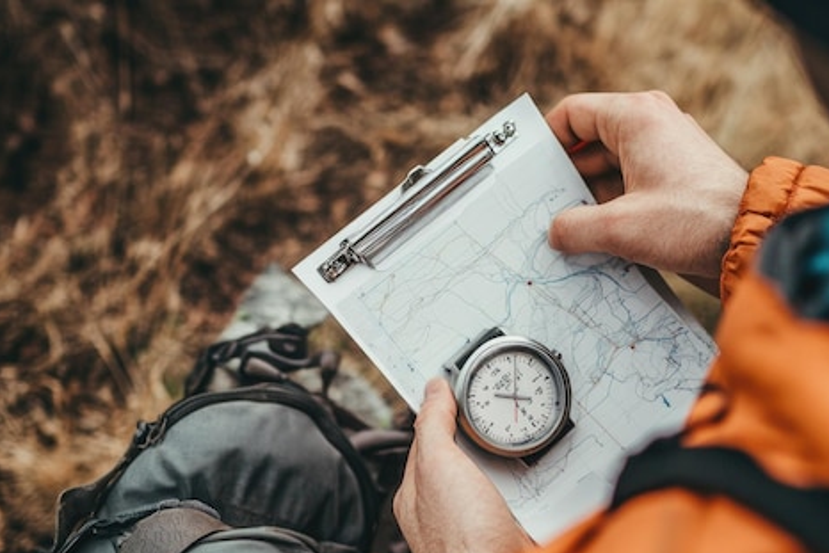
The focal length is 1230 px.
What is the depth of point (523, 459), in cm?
76.3
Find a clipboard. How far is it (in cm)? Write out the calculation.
Pixel: (522, 290)
Edge pixels: (397, 187), (646, 440)
Span in pixels = √((646 - 397)² + (440 - 187)²) = 355 px
Actual span ≈ 22.3 cm
Depth = focal length · actual span / span in pixels = 1230 · 22.3 / 355 = 77.3 cm
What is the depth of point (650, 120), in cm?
77.0
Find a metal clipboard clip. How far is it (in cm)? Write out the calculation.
Pixel: (417, 201)
Edge pixels: (321, 276), (513, 123)
Span in pixels = √((513 - 321)² + (276 - 123)²) = 246 px
Actual span ≈ 15.1 cm
Depth = focal length · actual span / span in pixels = 1230 · 15.1 / 246 = 75.5 cm
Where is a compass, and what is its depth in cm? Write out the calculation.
Pixel: (511, 395)
Edge pixels: (475, 342), (547, 450)
Span in pixels = √((547 - 475)² + (450 - 342)²) = 130 px
Actual span ≈ 8.0 cm
Depth = focal length · actual span / span in pixels = 1230 · 8.0 / 130 = 75.7 cm
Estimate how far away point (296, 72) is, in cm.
103.9
